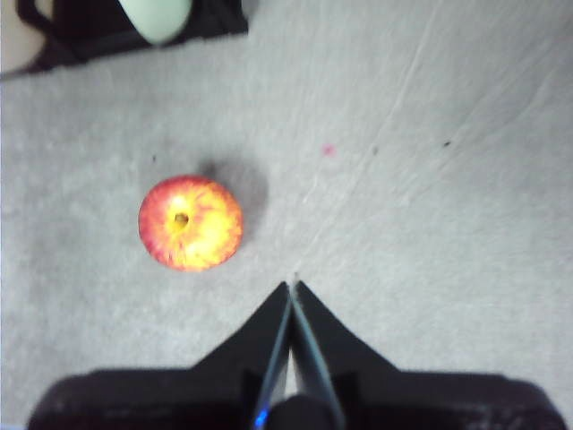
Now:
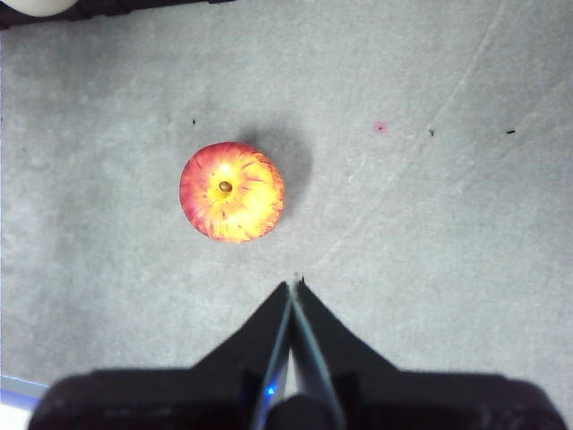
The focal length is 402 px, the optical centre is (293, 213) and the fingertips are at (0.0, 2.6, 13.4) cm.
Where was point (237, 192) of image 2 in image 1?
[193, 222]
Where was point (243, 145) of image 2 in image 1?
[196, 177]
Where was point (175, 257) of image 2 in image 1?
[145, 290]
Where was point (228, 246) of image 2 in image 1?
[195, 275]
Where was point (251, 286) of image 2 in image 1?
[219, 312]
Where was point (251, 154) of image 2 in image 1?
[204, 185]
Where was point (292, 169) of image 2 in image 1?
[250, 196]
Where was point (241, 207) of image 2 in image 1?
[197, 236]
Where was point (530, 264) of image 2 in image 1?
[479, 266]
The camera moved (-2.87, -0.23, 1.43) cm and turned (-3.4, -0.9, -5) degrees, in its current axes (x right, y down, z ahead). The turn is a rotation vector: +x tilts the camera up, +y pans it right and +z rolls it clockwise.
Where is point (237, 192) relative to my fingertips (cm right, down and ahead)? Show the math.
Match in image 1: (193, 222)
Lens distortion: small
With the camera's turn undone = (193, 222) rotated by (3.4, 0.9, 5) degrees = (200, 190)
Shift in x = 200 − 237 = -37 px
Pixels from centre = 200 − 293 = -93 px
Depth = (focal length × move right − pixels from centre × move ahead) / shift = (402 × (-2.87) − (-93) × 1.43) / (-37) = (-1153.74 − (-132.99)) / (-37) = -1020.75 / (-37) = 27.6 cm
Right of the camera = (x − centre x) × depth / focal length = (237 − 293) × 27.6 / 402 = -3.8 cm
Down from the camera = (y − centre y) × depth / focal length = (192 − 213) × 27.6 / 402 = -1.4 cm
From the fingertips = (right, down, depth) − fingertips = (-3.8, -1.4, 27.6) − (0.0, 2.6, 13.4) = (-3.8, -4.0, 14.2) cm
Would the fingertips close on that exact spot? no
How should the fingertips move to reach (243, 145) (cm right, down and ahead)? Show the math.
Match in image 1: (196, 177)
Lens distortion: small
With the camera's turn undone = (196, 177) rotated by (3.4, 0.9, 5) degrees = (206, 145)
Shift in x = 206 − 243 = -37 px
Pixels from centre = 206 − 293 = -87 px
Depth = (focal length × move right − pixels from centre × move ahead) / shift = (402 × (-2.87) − (-87) × 1.43) / (-37) = (-1153.74 − (-124.41)) / (-37) = -1029.33 / (-37) = 27.8 cm
Right of the camera = (x − centre x) × depth / focal length = (243 − 293) × 27.8 / 402 = -3.5 cm
Down from the camera = (y − centre y) × depth / focal length = (145 − 213) × 27.8 / 402 = -4.7 cm
From the fingertips = (right, down, depth) − fingertips = (-3.5, -4.7, 27.8) − (0.0, 2.6, 13.4) = (-3.5, -7.3, 14.4) cm
Would the fingertips close on that exact spot? no
